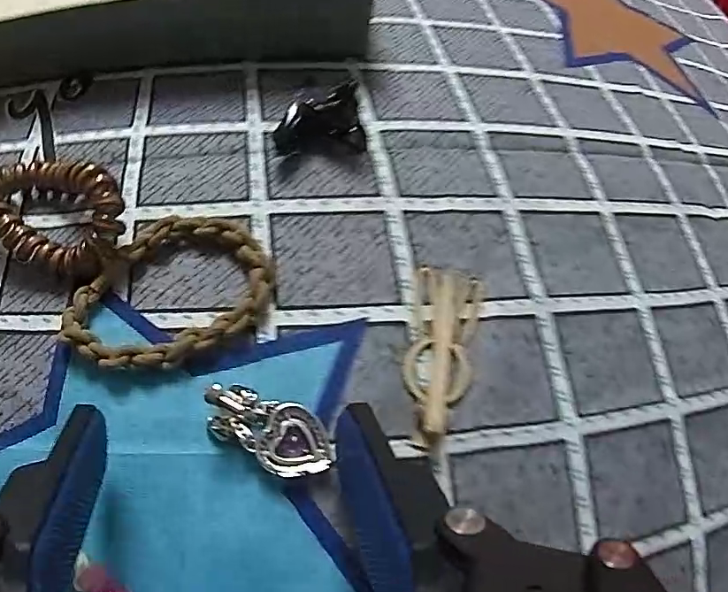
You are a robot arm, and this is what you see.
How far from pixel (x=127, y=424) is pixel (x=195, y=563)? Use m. Approx. 0.041 m.
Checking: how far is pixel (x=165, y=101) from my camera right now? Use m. Approx. 0.192 m.
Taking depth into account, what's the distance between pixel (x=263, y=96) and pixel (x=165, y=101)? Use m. Approx. 0.038 m.
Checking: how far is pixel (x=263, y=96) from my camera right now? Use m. Approx. 0.199 m.
